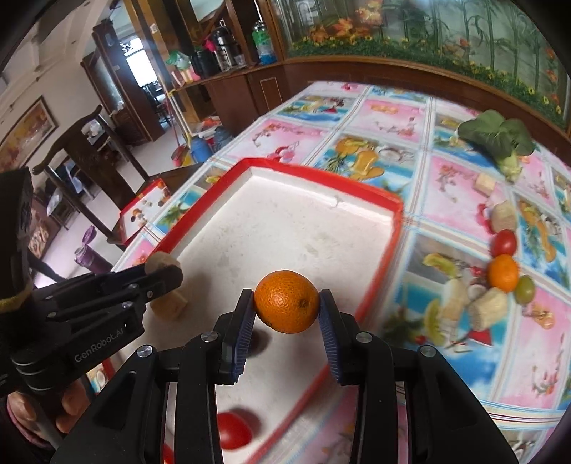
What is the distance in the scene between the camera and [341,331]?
82 millimetres

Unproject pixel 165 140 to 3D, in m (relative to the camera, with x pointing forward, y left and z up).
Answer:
(2.625, 1.724, 1.427)

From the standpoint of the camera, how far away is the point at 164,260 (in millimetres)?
157

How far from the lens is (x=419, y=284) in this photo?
15.5 centimetres

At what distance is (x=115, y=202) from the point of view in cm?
76.4

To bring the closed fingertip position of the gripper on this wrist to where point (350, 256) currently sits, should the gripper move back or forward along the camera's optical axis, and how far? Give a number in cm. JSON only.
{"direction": "forward", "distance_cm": 5.3}

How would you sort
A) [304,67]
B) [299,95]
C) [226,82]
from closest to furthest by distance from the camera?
[299,95]
[304,67]
[226,82]

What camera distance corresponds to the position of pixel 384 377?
0.054 m

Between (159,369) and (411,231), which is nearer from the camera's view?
(159,369)

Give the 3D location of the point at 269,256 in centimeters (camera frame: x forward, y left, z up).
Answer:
(20.1, 1.3, -1.7)

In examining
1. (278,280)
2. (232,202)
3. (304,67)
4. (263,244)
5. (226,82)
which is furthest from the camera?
(226,82)

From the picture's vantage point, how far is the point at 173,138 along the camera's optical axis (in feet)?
8.293

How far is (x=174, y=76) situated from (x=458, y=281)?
6.778ft

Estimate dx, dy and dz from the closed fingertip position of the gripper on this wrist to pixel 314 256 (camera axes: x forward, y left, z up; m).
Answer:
(0.062, -0.026, 0.021)

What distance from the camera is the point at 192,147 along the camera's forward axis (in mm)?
1436

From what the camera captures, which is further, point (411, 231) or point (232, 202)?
point (232, 202)

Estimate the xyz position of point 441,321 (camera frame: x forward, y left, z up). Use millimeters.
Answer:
(131, -125, -66)

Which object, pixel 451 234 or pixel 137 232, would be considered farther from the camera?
pixel 137 232

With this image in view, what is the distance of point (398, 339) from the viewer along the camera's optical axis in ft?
0.445

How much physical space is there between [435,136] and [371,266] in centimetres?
26.6

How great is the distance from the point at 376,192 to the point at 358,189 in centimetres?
1.8

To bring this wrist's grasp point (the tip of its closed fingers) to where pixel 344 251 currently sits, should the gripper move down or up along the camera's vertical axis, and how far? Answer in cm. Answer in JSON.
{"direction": "up", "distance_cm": 2.5}

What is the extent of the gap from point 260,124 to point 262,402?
1.306ft

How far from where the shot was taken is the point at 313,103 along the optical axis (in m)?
0.384

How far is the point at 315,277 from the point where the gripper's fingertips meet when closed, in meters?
0.056

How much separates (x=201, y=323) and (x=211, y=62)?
5.477 feet
